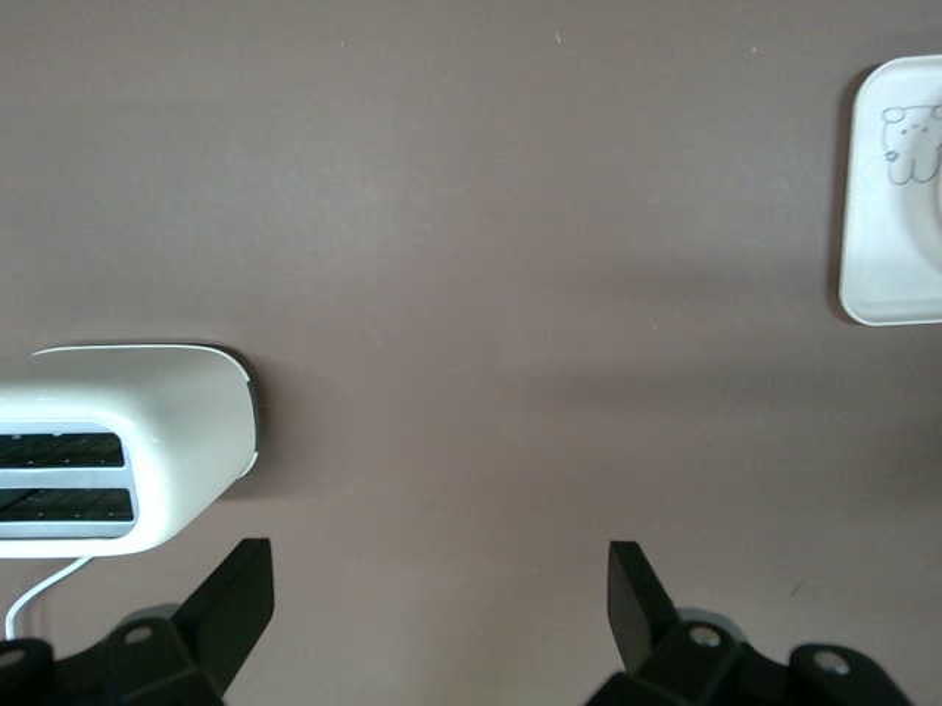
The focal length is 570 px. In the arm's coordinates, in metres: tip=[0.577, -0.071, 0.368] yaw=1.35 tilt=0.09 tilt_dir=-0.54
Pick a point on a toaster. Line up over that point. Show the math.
Toaster: pixel (133, 443)
Where the gripper would land: (476, 355)
Offset right in the image ≈ -0.232 m
Offset up in the image ≈ -0.030 m
Image right, in the arm's axes = (cos(yaw), sin(yaw)) = (cos(1.35), sin(1.35)) = (0.219, 0.976)
Image up, in the arm's axes = (-sin(yaw), cos(yaw)) = (-0.976, 0.219)
Move = offset right · image right + offset up · image up = -0.232 · (0.219, 0.976) + (-0.030) · (-0.976, 0.219) = (-0.022, -0.233) m
Target = tip + move = (0.577, -0.071) + (-0.022, -0.233) = (0.555, -0.304) m
Length of the move = √((-0.022)² + (-0.233)²) = 0.234 m
Lined up already (within 0.02 m)? 0.234 ≥ 0.02, so no
